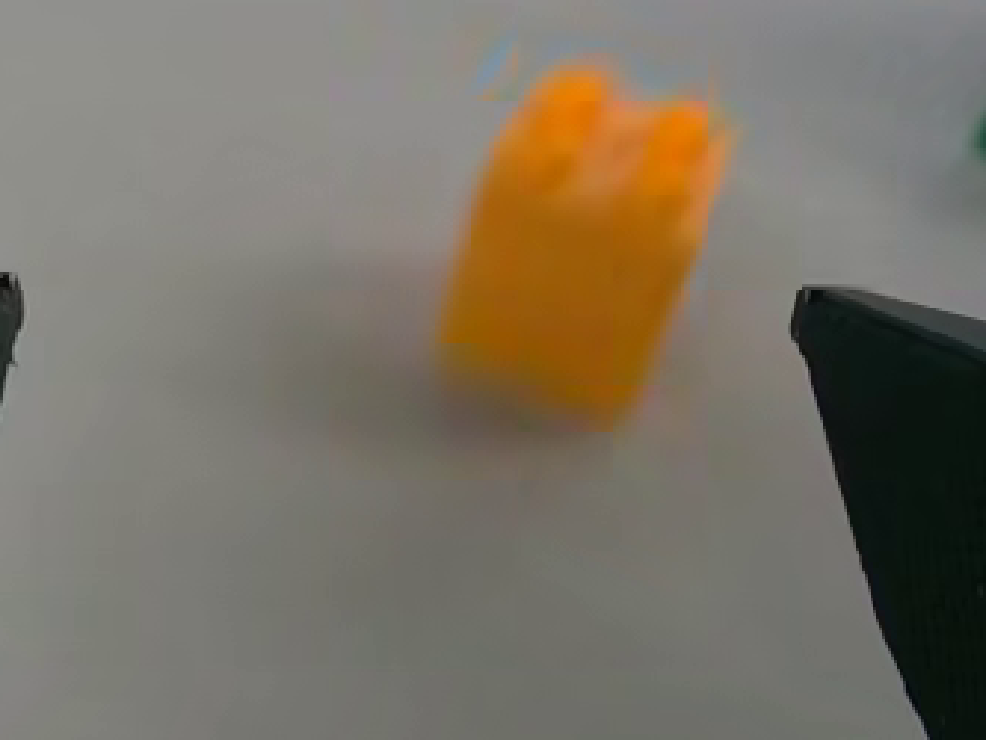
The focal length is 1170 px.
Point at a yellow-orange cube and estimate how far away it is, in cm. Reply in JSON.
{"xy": [602, 182], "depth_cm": 15.8}
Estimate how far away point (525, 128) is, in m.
0.17
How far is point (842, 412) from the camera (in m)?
0.09
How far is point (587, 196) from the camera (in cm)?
15.6
